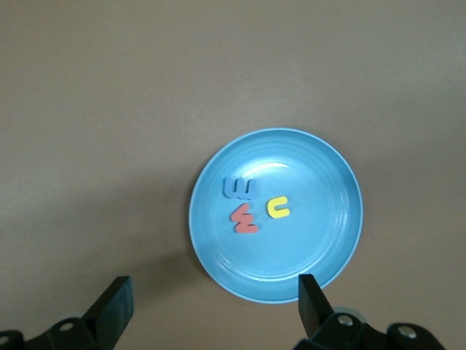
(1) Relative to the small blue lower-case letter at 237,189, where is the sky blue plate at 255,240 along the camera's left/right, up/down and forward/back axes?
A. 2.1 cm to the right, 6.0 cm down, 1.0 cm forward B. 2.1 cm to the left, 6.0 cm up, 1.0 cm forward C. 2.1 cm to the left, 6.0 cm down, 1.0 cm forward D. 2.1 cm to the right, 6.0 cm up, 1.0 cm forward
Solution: A. 2.1 cm to the right, 6.0 cm down, 1.0 cm forward
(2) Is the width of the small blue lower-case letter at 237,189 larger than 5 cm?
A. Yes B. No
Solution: B. No
